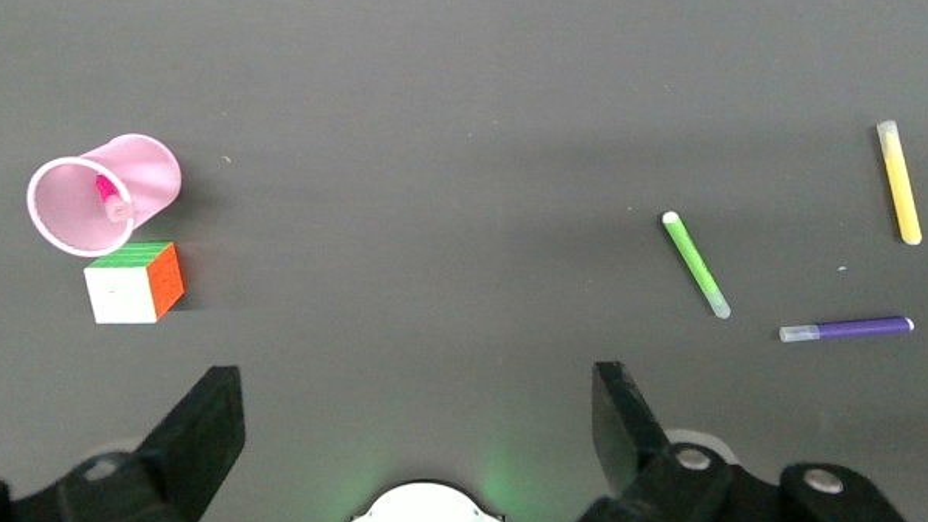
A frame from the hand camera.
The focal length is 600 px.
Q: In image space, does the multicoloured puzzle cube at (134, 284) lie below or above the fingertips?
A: above
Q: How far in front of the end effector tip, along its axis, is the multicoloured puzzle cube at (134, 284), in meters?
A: ~0.328 m
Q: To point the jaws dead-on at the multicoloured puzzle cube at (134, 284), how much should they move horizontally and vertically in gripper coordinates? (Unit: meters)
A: left: 0.259 m; down: 0.057 m
